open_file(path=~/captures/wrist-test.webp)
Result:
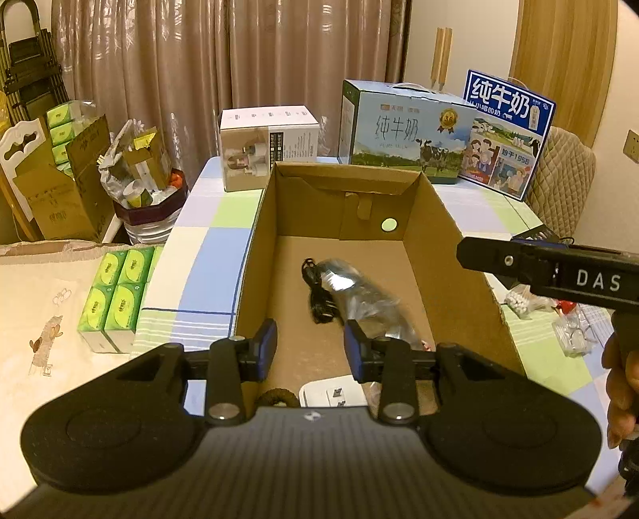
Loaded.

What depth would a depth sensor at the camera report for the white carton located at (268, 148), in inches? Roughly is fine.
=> 20
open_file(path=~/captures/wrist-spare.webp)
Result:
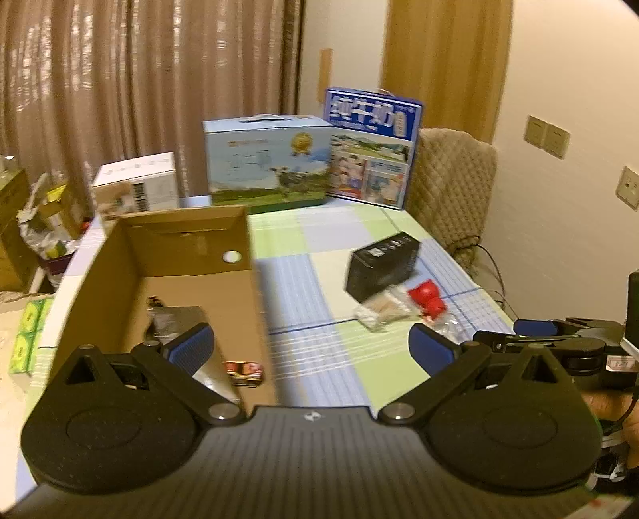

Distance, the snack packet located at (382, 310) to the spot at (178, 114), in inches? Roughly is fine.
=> 54
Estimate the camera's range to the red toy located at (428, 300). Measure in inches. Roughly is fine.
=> 17
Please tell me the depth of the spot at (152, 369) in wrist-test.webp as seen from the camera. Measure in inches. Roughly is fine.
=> 3
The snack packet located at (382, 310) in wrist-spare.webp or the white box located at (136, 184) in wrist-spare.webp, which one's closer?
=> snack packet
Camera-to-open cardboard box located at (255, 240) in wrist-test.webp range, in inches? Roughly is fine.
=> 11
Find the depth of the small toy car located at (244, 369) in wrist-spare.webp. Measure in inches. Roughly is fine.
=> 13
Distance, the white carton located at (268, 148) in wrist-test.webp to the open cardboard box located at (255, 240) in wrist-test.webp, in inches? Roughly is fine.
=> 12
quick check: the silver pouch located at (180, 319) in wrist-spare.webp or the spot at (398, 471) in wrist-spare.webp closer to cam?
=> spot at (398, 471) in wrist-spare.webp
